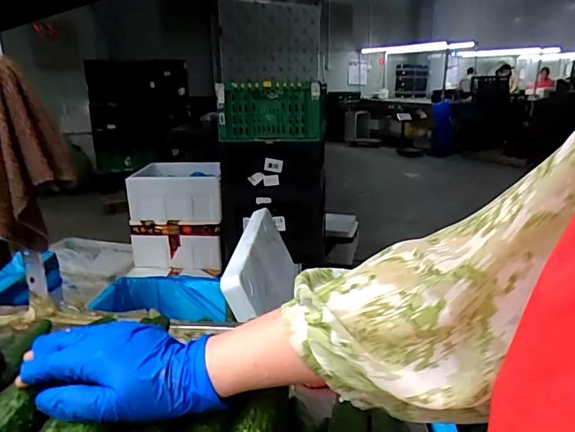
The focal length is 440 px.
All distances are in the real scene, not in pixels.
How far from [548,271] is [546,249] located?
2.1cm

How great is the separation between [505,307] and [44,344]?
35.4 centimetres

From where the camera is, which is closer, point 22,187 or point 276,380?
point 276,380

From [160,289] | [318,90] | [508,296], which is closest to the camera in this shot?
[508,296]

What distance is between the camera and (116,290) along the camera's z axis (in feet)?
3.81

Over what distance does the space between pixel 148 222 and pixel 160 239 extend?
102mm

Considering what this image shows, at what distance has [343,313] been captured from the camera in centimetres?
31.9

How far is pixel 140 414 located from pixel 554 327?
0.28 m

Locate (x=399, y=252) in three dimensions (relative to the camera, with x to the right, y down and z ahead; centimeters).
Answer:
(8.5, 2.8, 33.3)

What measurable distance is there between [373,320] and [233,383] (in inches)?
4.70

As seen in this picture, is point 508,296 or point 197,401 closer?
point 508,296

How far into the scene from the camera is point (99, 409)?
311mm

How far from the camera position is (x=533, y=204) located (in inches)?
9.17

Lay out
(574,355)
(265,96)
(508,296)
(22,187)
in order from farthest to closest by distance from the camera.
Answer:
(265,96) > (22,187) > (508,296) > (574,355)

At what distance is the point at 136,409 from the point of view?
1.045 ft

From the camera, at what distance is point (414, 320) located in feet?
0.94

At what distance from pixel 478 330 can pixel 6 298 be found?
41.82 inches

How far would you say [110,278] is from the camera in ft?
7.73

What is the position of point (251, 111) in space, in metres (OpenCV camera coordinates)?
(-0.146, -0.420, 1.768)

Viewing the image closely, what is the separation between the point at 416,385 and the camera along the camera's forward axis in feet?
0.95

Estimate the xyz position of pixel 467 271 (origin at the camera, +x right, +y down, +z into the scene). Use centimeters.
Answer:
(10.7, 3.3, 25.9)

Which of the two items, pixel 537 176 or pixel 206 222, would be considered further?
pixel 206 222

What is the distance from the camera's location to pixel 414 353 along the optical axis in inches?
11.65
